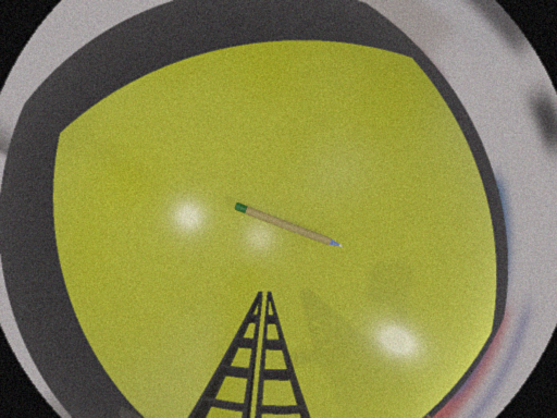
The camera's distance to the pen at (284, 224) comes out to 227 mm.
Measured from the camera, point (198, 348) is 192 mm away.
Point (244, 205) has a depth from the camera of 226 mm.
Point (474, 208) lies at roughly 323 mm from the camera.
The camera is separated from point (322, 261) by 237 mm.
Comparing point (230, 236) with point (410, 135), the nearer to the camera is point (230, 236).
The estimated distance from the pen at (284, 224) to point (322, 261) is 73 mm.
